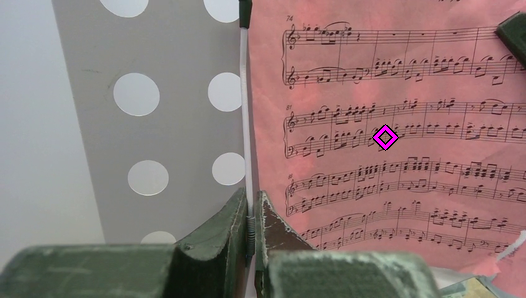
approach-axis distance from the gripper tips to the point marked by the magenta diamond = 5 cm.
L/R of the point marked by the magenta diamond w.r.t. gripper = Right.
